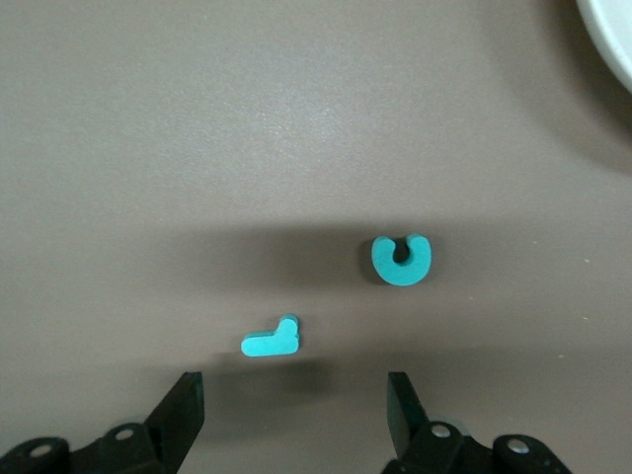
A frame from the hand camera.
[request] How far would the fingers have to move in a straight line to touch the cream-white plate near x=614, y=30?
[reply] around 18.9 centimetres
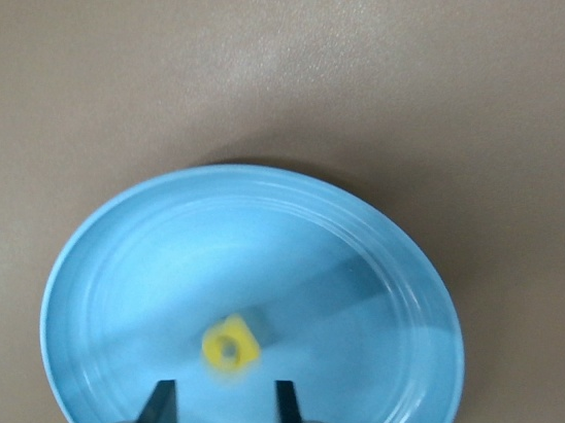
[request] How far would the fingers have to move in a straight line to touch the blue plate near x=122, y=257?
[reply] around 8.1 centimetres
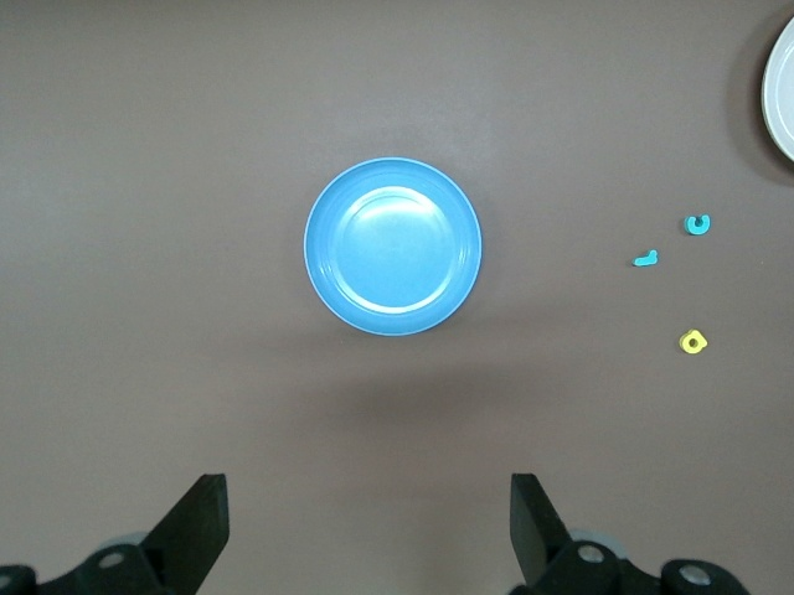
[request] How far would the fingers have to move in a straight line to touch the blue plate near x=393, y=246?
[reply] around 40.6 centimetres
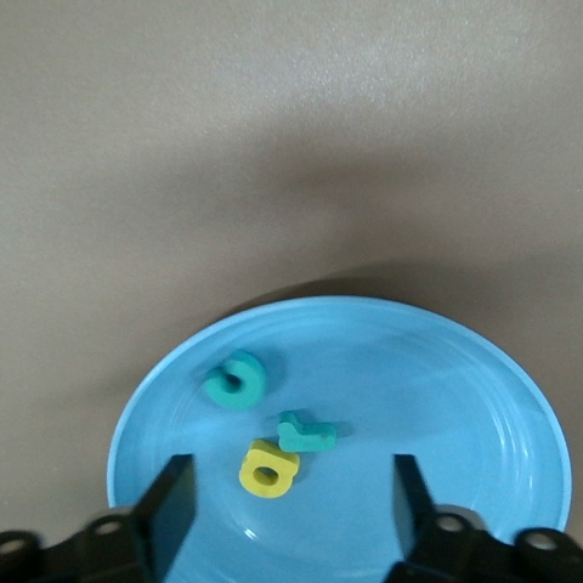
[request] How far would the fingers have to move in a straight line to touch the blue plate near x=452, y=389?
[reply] around 7.7 centimetres
